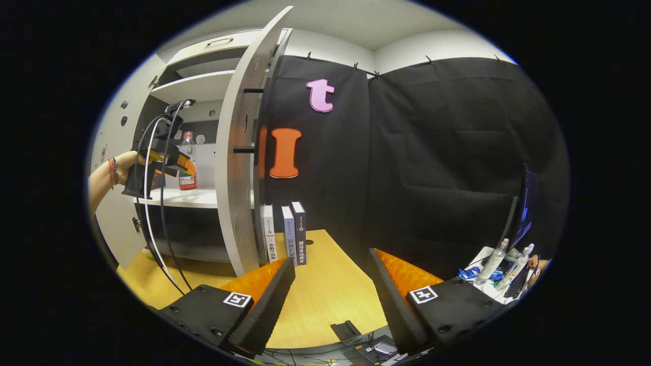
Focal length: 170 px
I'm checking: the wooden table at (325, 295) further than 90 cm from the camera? no
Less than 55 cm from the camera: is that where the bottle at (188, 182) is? yes
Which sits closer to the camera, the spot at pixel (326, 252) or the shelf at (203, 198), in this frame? the shelf at (203, 198)
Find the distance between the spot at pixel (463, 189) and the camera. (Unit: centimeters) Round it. 58 cm
